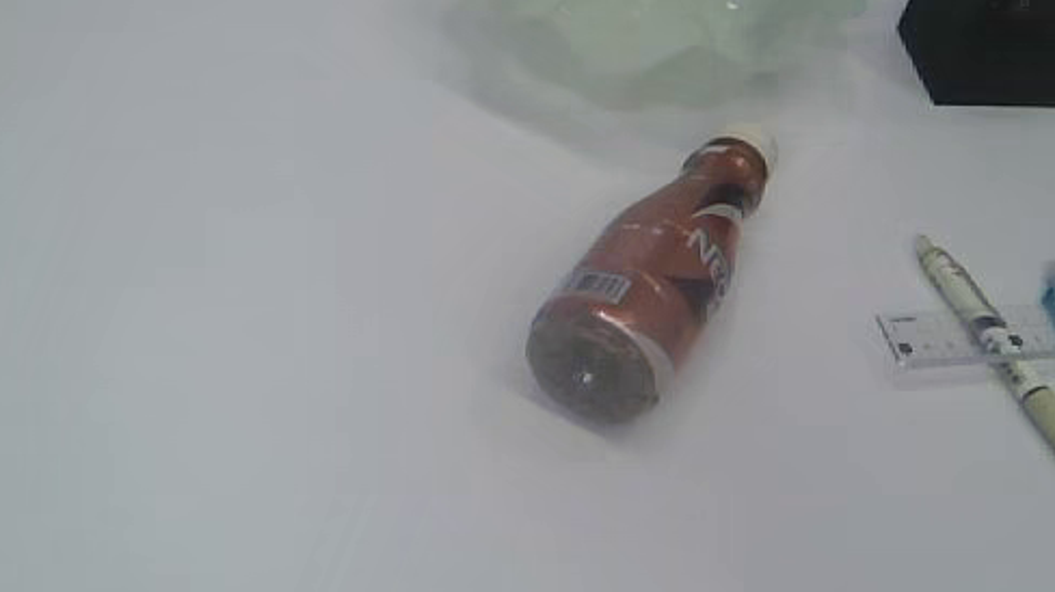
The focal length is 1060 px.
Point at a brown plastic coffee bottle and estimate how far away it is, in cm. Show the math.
Position in the image: (621, 325)
Edge pixels: (606, 231), (719, 304)
Span in the image = sqrt((719 - 606)**2 + (304 - 231)**2) = 135 px
Physical span ~ 5.2 cm
Depth = focal length * physical span / span in the image = 1060 * 5.2 / 135 = 40.8 cm
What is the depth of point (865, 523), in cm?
40.2
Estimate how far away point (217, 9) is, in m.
0.586
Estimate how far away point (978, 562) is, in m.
0.395
